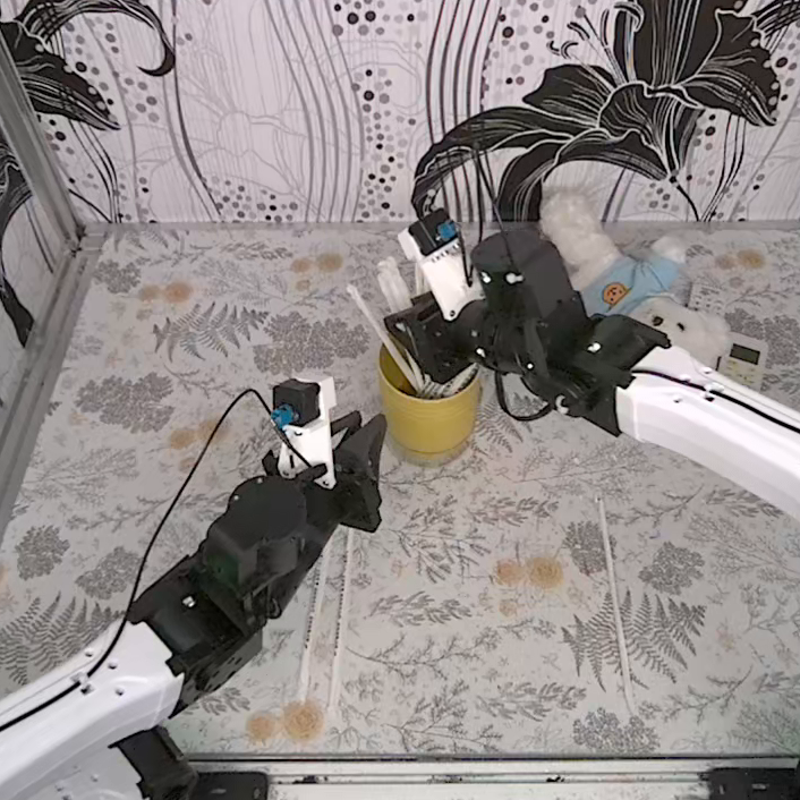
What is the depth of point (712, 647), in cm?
85.1
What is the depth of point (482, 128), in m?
1.151
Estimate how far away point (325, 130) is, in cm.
115.6
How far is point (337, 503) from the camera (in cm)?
69.5
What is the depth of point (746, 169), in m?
1.210
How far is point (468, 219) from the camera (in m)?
1.275
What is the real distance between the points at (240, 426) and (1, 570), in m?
0.301
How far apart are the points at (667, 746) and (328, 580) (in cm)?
37.5
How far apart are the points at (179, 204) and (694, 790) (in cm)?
98.4
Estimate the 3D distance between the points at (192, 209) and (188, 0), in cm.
34.4
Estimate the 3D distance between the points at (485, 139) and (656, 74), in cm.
24.4
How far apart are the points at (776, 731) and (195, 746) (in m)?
0.561
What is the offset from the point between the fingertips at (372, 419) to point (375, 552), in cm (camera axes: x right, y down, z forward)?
-0.4, 16.6, 13.2
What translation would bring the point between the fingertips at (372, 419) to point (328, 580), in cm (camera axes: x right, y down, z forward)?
-5.5, 19.0, 11.0
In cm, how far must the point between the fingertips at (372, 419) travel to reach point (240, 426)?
30.1
